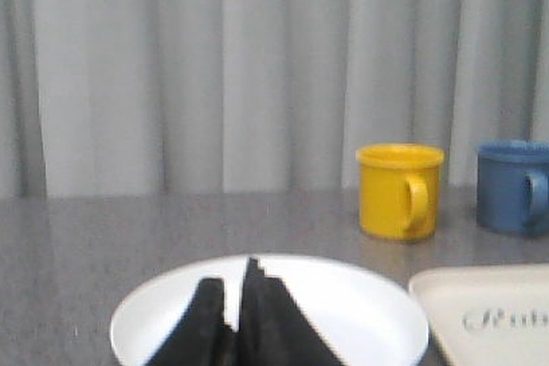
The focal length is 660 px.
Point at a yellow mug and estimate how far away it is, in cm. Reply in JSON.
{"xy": [400, 191], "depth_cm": 55.5}
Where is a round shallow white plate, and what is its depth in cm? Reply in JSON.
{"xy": [341, 318], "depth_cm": 42.7}
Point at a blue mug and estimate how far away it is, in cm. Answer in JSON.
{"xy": [520, 187], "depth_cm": 56.1}
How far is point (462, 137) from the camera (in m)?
0.730
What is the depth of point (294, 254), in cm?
55.1
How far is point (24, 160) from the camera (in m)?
0.745
